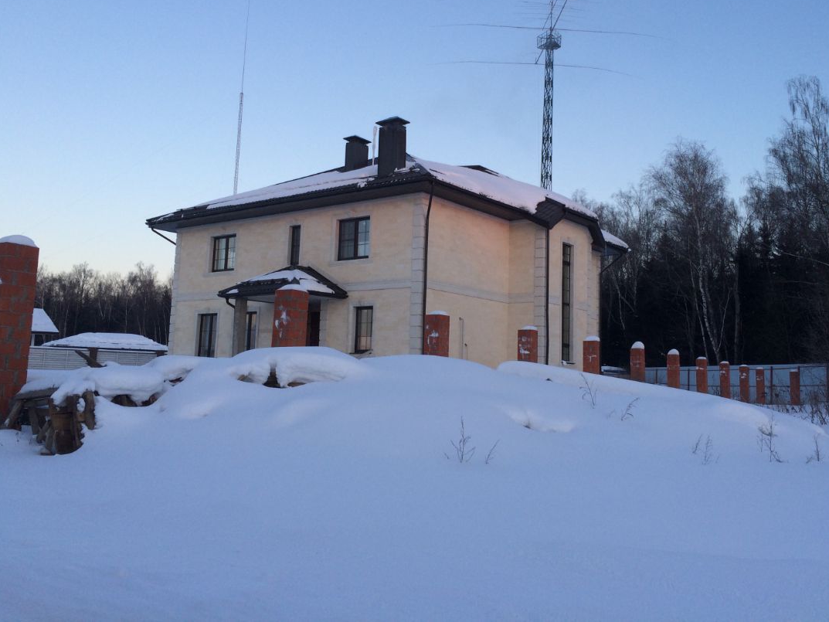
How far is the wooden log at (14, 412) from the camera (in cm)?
718.4
